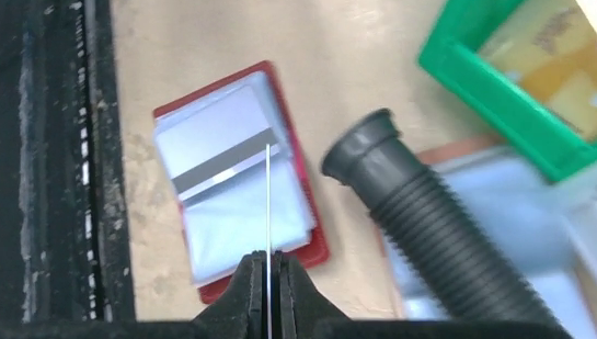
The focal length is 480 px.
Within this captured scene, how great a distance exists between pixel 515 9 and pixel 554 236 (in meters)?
0.152

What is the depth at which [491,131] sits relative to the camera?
30.9 centimetres

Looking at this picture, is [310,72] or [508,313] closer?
[508,313]

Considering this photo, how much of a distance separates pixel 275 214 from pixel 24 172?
0.825ft

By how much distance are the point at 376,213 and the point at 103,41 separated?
0.308 meters

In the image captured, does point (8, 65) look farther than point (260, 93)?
Yes

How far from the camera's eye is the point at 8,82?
0.442 m

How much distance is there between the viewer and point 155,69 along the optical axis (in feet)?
1.316

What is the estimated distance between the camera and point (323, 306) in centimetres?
9.8

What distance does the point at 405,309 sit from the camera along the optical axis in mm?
300

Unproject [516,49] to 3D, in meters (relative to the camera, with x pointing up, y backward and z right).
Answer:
(0.077, -0.310, 0.141)

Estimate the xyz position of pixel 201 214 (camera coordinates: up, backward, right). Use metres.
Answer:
(-0.033, -0.345, -0.071)

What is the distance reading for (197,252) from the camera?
33.3 centimetres

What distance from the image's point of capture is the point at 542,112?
0.854 feet

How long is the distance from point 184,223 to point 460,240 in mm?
198

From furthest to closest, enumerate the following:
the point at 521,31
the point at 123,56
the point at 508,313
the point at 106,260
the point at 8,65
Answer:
the point at 8,65 → the point at 123,56 → the point at 106,260 → the point at 521,31 → the point at 508,313

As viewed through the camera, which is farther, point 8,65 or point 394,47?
point 8,65

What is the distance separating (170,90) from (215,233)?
134 mm

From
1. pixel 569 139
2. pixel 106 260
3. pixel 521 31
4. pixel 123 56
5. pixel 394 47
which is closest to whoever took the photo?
pixel 569 139

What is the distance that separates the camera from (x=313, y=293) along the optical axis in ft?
0.345

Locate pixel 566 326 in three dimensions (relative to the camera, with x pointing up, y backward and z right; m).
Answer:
(-0.086, -0.266, 0.146)

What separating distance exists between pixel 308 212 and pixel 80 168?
21.6cm

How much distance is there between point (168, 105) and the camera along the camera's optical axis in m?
0.377
